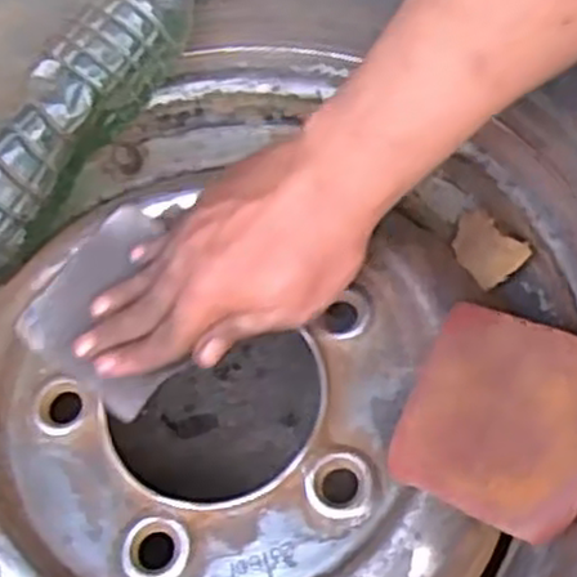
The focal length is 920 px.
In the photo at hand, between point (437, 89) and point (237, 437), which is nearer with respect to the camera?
point (437, 89)

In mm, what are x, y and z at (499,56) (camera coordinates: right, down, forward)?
(85, -94, 369)

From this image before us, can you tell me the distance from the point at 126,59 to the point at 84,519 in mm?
247

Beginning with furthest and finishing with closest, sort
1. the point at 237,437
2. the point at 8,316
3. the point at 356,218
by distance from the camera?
the point at 237,437
the point at 8,316
the point at 356,218

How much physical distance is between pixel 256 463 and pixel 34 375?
0.188 metres

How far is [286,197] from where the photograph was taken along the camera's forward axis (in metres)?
0.446

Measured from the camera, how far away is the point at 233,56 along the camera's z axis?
1.902 ft

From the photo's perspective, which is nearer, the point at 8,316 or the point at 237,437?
the point at 8,316

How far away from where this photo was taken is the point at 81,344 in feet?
1.663

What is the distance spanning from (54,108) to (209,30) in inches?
4.71

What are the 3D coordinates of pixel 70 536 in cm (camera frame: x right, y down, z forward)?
(-10.9, 12.4, 47.2)

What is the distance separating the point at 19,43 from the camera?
57.3 centimetres

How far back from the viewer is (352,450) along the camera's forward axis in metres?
0.472

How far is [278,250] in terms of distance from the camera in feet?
1.483

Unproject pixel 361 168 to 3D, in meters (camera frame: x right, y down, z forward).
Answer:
(0.034, -0.056, 0.427)

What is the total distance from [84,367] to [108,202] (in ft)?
0.416

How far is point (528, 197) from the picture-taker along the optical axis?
513 mm

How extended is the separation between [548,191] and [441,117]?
0.135 metres

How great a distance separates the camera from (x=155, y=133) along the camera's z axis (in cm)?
59.8

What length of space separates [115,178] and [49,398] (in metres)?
0.158

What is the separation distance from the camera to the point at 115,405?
48.8 centimetres

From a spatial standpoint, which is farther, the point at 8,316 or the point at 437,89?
the point at 8,316

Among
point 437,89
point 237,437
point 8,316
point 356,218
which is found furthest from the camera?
point 237,437
